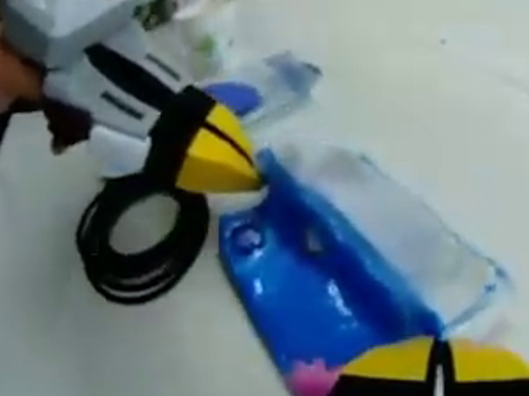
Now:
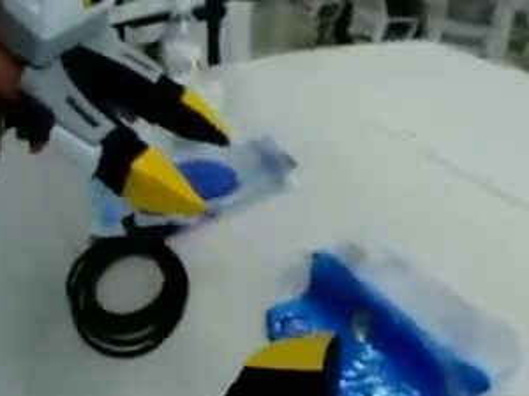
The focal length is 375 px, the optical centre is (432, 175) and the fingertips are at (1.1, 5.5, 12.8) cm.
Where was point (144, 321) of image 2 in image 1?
[159, 259]
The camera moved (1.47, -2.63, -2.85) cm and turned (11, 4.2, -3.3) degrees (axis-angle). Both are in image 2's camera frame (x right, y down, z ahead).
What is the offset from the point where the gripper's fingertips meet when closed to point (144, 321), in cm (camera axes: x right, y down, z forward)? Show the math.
Same point in image 1: (159, 259)
Lens distortion: too large to triangulate
Depth ≈ 18.0 cm
Right of the camera ≈ -19.2 cm
Down from the camera ≈ 9.7 cm
Offset = (right, down, depth) - fingertips = (-19.2, 9.7, 18.0) - (1.1, 5.5, 12.8) = (-20.3, 4.2, 5.2) cm
Would closing now pinch that exact spot? no
